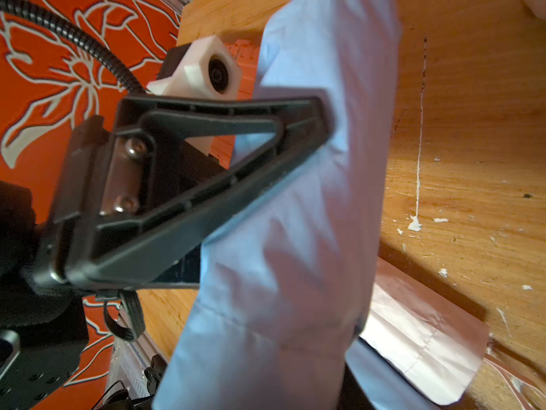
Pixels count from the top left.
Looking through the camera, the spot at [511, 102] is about 18 centimeters away.
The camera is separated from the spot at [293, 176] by 7 centimeters.
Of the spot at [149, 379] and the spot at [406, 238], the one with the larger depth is the spot at [149, 379].
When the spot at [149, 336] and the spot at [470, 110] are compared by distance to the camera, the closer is the spot at [470, 110].
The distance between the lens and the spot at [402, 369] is 18 centimeters.
